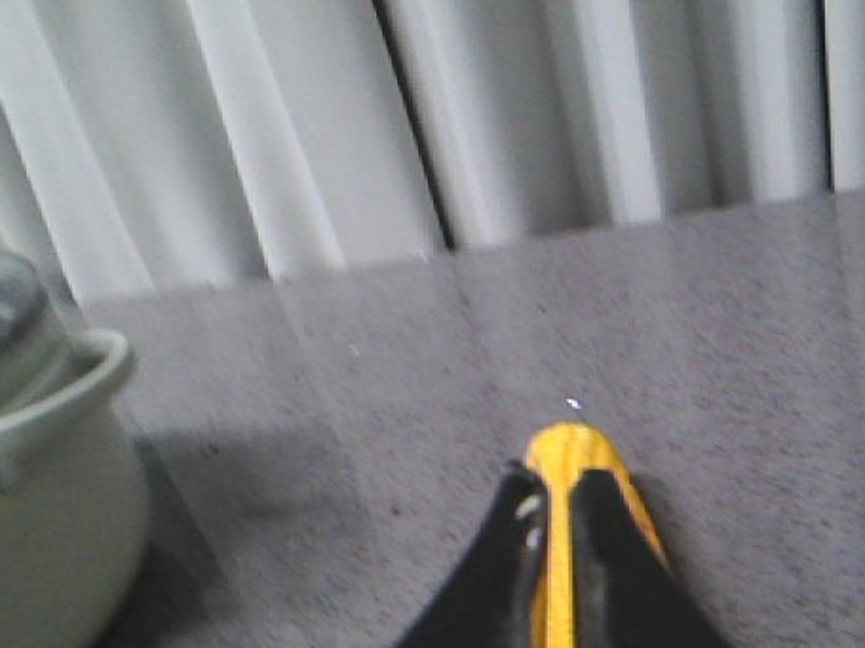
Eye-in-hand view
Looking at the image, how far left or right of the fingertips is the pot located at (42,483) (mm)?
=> 182 millimeters left
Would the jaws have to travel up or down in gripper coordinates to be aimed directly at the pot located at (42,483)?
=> down
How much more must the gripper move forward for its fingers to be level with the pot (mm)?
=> 194 millimeters
